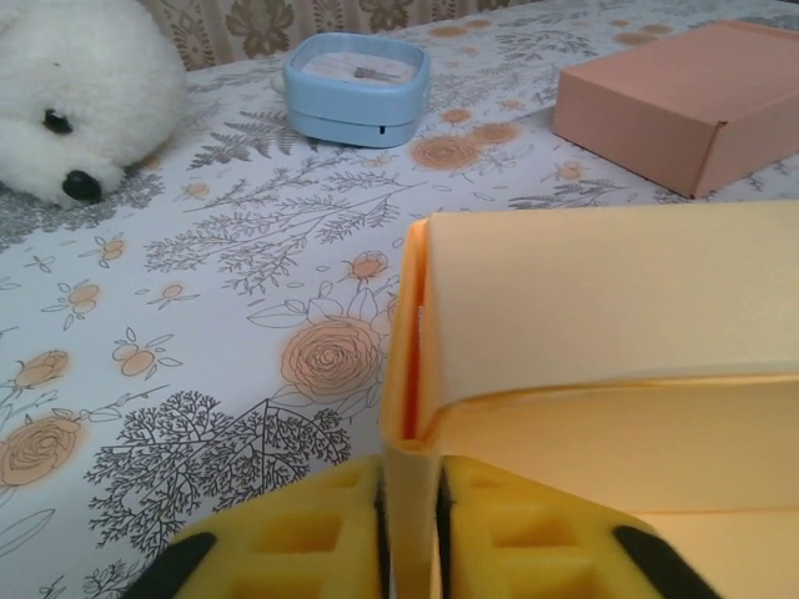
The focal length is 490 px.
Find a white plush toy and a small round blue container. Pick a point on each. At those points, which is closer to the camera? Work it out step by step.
White plush toy: pixel (93, 77), depth ≈ 24.8 cm
Small round blue container: pixel (351, 112), depth ≈ 29.6 cm
Comparison: 24.8 < 29.6
Closer: white plush toy
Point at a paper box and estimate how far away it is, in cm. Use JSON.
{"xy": [694, 109], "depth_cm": 24.1}
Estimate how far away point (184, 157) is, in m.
0.323
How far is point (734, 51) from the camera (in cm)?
29.4
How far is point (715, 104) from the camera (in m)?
0.244
